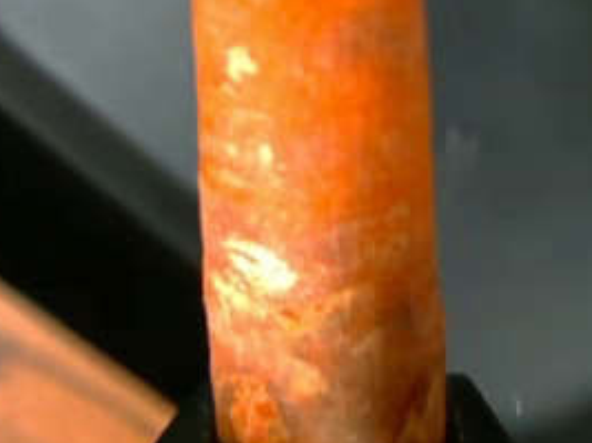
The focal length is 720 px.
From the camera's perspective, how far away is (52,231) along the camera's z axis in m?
0.191

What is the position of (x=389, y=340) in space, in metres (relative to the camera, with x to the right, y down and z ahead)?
(0.010, 0.012, 0.074)

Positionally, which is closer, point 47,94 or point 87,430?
point 47,94

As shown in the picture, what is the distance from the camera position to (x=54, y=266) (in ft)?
0.603

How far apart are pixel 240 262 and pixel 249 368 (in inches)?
0.44

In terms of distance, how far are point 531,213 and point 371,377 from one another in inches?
4.77

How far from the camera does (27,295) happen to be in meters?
0.174

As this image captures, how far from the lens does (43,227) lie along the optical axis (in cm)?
19.0

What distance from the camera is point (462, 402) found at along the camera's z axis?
0.085 meters

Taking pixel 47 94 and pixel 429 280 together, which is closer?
pixel 429 280

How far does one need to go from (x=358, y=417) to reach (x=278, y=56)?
3.7cm

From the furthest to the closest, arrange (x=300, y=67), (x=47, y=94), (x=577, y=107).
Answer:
(x=47, y=94) > (x=577, y=107) > (x=300, y=67)

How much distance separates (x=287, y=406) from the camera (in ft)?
0.245

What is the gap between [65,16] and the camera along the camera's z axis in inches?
6.89

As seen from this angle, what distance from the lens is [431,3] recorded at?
156mm

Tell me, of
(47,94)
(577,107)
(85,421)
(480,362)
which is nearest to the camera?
(577,107)

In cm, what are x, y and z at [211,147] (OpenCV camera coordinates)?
(-0.9, -0.8, 7.6)

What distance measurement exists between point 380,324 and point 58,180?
0.144 m

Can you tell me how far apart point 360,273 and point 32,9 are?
0.450ft

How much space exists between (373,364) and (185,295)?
0.462 ft

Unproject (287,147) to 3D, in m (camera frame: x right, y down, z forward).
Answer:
(-0.001, -0.007, 0.070)

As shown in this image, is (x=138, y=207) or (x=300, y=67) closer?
(x=300, y=67)

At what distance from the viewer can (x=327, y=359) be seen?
73 mm
